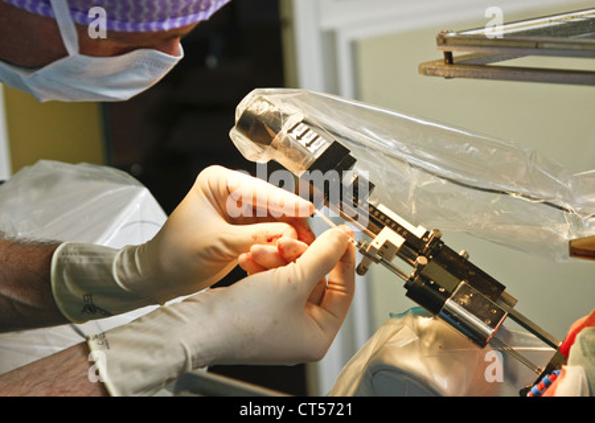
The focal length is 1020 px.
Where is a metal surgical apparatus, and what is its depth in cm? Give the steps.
Pixel: (388, 230)
Endpoints: (247, 106), (549, 370)
Apparent size = √((549 - 247)² + (370 - 106)²) = 401 px
Physical size ≈ 31.2 cm
Depth = focal length · physical size / apparent size = 1020 · 31.2 / 401 = 79.4 cm
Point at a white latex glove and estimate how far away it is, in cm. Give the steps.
Pixel: (234, 321)
Endpoints: (99, 372), (353, 279)
Apparent size = √((353 - 99)² + (372 - 279)²) = 270 px
Physical size ≈ 21.3 cm
Depth = focal length · physical size / apparent size = 1020 · 21.3 / 270 = 80.5 cm
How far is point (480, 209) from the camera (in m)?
0.858
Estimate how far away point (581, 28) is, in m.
0.797
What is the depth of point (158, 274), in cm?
92.5
